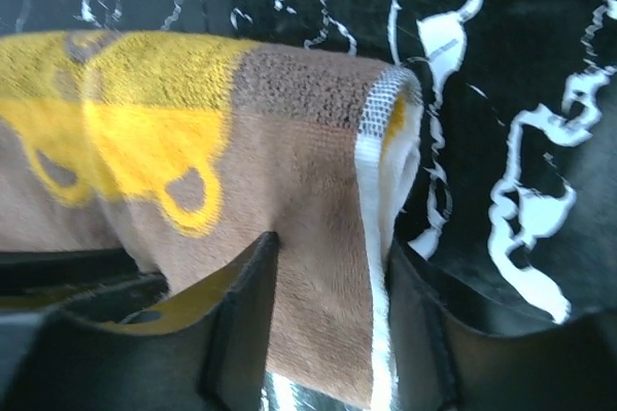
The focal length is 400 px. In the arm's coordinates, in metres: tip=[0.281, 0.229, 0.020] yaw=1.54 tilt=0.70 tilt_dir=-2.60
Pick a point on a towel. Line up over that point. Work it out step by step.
Towel: at (166, 145)
Where the gripper would land: (328, 243)
Offset right in the image ≈ -0.060 m
Offset up in the image ≈ 0.035 m
Image right, in the arm's axes = (cos(yaw), sin(yaw)) = (cos(1.54), sin(1.54)) = (0.031, 1.000)
Image up, in the arm's axes = (-sin(yaw), cos(yaw)) = (-1.000, 0.031)
Move = offset right * image right + offset up * image up = -0.060 * (0.031, 1.000) + 0.035 * (-1.000, 0.031) = (-0.037, -0.059) m
Target = tip + move = (0.281, 0.229) + (-0.037, -0.059) = (0.244, 0.170) m
Distance to move = sqrt((-0.037)^2 + (-0.059)^2) = 0.070 m
Lined up to begin with (within 0.02 m)? 0.070 >= 0.02, so no
